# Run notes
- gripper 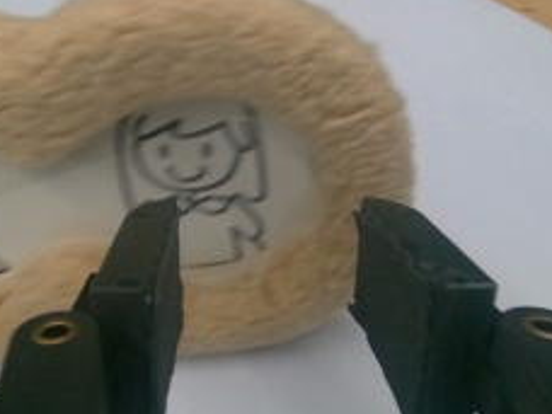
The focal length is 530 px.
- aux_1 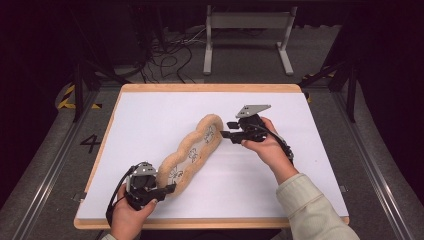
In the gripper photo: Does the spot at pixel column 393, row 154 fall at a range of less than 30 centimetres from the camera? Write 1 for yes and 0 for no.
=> 1
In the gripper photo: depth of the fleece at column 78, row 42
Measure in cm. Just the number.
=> 11.9
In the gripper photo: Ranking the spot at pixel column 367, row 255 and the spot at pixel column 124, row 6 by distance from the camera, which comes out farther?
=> spot at pixel column 124, row 6
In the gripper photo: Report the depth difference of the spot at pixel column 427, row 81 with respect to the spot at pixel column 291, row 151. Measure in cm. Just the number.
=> 16.5
